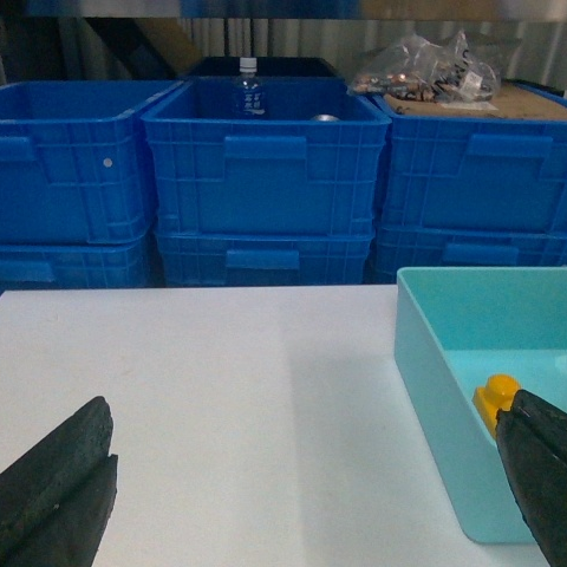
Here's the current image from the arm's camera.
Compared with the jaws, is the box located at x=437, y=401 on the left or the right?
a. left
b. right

b

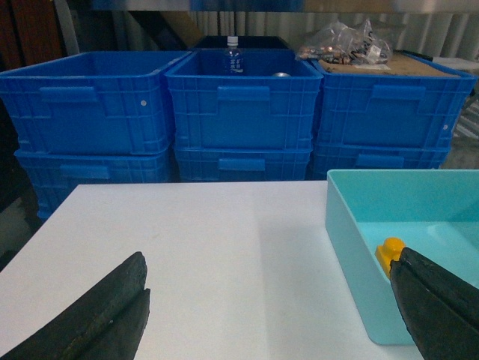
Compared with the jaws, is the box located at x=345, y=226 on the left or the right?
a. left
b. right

b

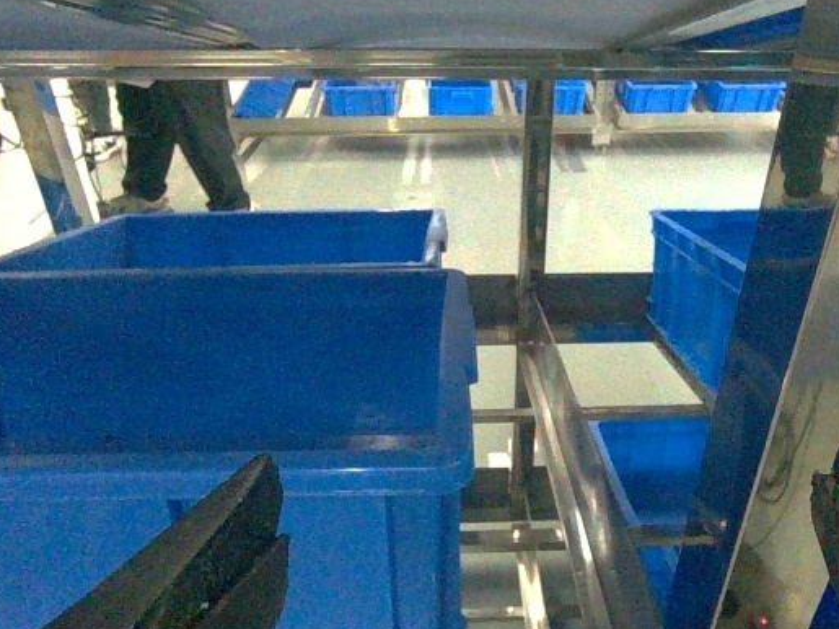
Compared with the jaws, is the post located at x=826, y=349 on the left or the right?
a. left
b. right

b

